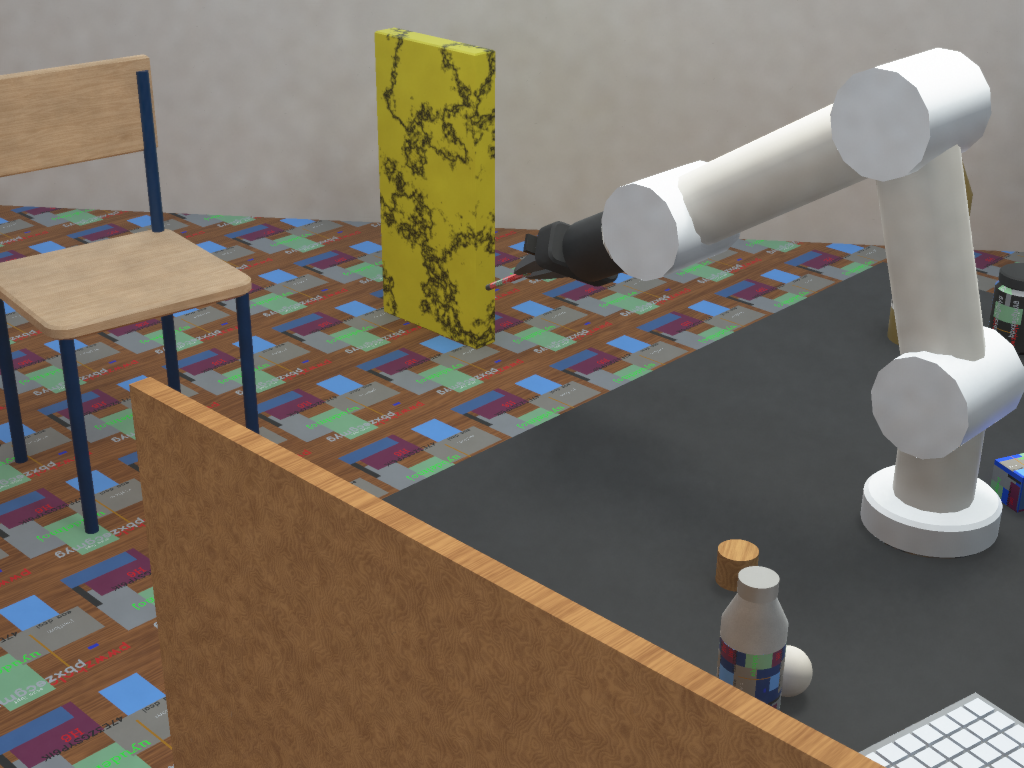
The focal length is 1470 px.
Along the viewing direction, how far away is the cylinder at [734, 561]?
1.27 meters.
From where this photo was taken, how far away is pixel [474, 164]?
3.62 meters.
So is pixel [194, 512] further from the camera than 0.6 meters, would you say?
Yes.
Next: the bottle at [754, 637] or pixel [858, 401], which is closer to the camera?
The bottle at [754, 637].
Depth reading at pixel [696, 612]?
1.26 meters.
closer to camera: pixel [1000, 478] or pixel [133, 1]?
Pixel [1000, 478].
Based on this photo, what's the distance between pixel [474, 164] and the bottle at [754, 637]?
2.66 meters.
